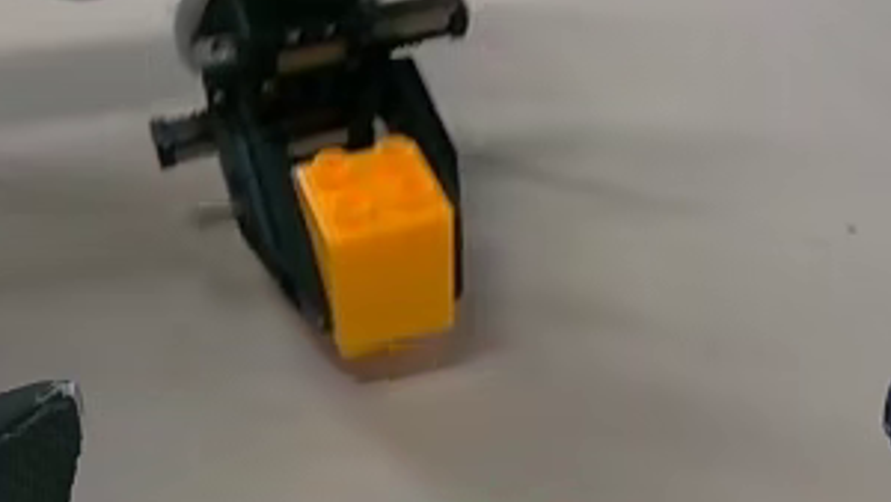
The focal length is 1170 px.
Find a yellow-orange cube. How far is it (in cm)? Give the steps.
Location: (378, 215)
Edges: (363, 152), (409, 340)
Span in pixels = √((409 − 363)² + (340 − 152)²) = 194 px
Actual span ≈ 5.0 cm
Depth = focal length × actual span / span in pixels = 1170 × 5.0 / 194 = 30.2 cm
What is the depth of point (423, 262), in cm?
28.9
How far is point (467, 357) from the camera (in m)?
0.330
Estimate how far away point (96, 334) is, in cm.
34.1
